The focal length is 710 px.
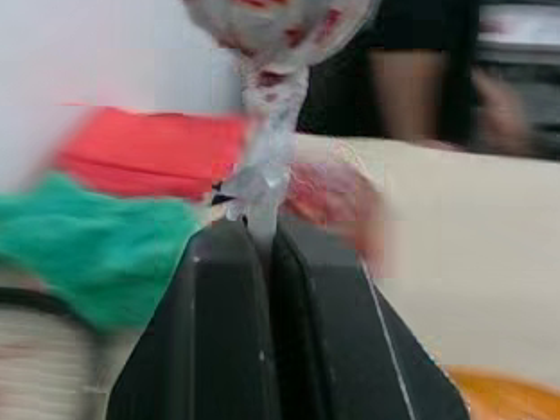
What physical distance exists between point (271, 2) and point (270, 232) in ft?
0.101

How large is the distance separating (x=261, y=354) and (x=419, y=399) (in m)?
0.015

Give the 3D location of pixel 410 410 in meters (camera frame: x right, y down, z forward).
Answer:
(0.011, 0.018, 0.064)

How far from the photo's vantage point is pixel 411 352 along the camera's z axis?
7.0 centimetres

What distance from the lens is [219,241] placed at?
3.33 inches

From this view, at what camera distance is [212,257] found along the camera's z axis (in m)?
0.079

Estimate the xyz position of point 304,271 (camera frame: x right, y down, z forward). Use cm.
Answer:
(0.2, 0.7, 7.7)

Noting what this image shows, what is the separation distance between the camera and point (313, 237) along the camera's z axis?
8.7cm

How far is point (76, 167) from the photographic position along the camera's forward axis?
0.776 meters

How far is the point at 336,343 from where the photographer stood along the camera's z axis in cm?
6.8

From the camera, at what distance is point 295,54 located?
0.316 feet

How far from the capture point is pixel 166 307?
73 millimetres

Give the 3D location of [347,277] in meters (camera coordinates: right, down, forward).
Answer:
(0.007, 0.007, 0.077)

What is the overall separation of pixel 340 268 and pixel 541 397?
0.597ft

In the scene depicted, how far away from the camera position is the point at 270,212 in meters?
0.092
